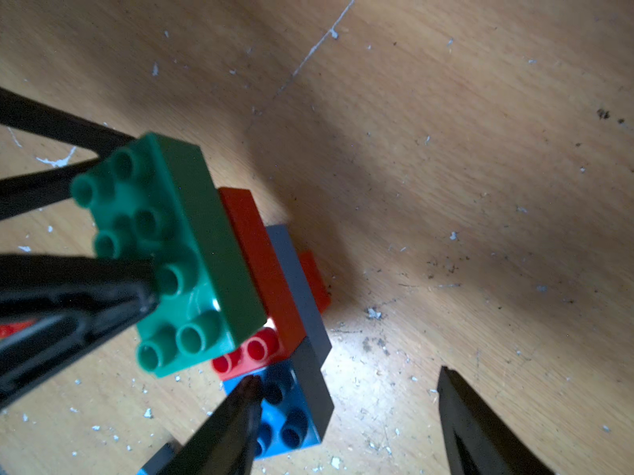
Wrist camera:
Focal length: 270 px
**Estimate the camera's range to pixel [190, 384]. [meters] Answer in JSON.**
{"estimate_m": 0.187}

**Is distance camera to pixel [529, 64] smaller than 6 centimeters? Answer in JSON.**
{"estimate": false}

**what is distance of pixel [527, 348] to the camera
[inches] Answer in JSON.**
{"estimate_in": 4.7}

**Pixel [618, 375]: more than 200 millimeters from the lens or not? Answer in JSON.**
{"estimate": false}

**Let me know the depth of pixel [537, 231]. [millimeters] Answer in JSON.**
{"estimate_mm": 115}

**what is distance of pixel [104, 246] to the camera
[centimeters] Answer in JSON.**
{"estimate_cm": 8.3}

